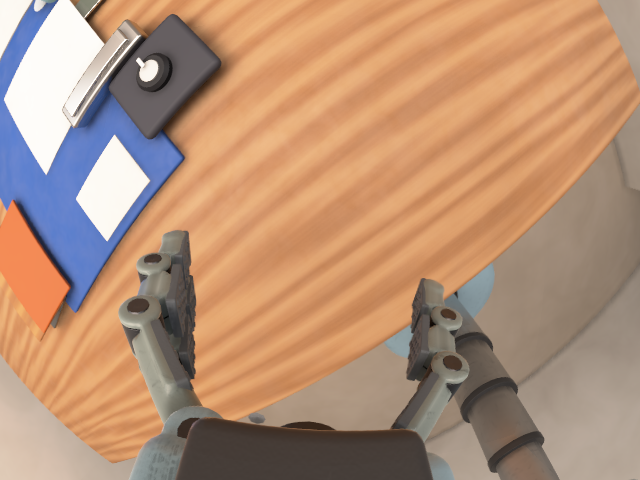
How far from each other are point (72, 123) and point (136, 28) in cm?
15.4

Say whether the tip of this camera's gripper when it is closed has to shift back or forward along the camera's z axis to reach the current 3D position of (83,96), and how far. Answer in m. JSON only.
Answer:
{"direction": "forward", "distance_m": 0.103}

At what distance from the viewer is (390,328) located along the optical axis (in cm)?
39.7

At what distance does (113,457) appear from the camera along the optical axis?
627 millimetres

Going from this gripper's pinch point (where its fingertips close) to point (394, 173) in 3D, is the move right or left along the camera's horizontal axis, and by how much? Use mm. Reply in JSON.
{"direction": "right", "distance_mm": 96}

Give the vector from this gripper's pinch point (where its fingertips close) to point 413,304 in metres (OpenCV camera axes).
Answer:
(0.057, 0.013, 0.001)

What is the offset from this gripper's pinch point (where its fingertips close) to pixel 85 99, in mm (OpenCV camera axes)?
(-298, -205, 110)

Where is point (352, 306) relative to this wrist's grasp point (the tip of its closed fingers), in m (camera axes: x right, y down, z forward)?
(0.052, 0.070, 0.241)

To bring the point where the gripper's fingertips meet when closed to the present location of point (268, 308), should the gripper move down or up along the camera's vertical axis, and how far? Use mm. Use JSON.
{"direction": "down", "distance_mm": 74}

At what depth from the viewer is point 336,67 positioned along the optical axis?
0.950 feet

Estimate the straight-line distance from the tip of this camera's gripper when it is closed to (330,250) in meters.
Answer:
0.217

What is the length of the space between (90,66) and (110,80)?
37 millimetres

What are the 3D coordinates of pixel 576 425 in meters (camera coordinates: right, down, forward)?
(1.439, 1.041, 0.900)

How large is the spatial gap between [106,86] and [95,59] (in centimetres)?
4.2

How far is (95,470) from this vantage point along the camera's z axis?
0.702 m

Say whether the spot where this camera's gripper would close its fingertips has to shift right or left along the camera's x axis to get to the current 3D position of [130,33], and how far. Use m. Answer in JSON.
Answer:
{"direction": "left", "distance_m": 0.223}

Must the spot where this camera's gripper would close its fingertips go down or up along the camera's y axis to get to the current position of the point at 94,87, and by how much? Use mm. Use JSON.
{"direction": "up", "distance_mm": 217}

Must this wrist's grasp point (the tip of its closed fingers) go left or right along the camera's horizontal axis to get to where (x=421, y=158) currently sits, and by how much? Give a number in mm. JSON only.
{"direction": "right", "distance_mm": 129}

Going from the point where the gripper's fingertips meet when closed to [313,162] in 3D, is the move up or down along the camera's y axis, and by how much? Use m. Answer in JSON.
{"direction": "up", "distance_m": 0.112}

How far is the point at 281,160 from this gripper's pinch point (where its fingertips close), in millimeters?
218
